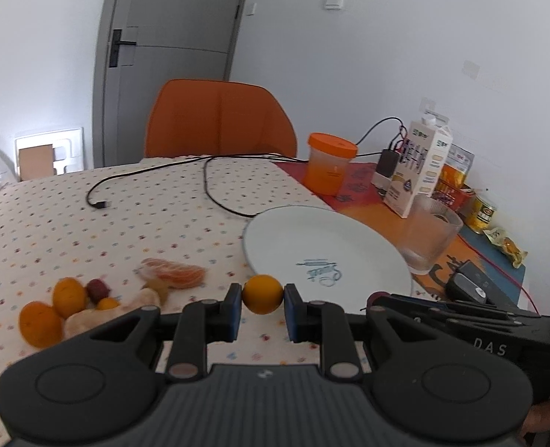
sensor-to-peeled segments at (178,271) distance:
25.7 cm
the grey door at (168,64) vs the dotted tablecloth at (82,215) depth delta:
105.6 cm
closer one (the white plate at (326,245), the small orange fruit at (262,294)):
the small orange fruit
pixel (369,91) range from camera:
89.6 cm
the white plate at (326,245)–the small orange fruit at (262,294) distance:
25.2 cm
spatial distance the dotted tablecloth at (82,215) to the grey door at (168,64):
147.3 cm
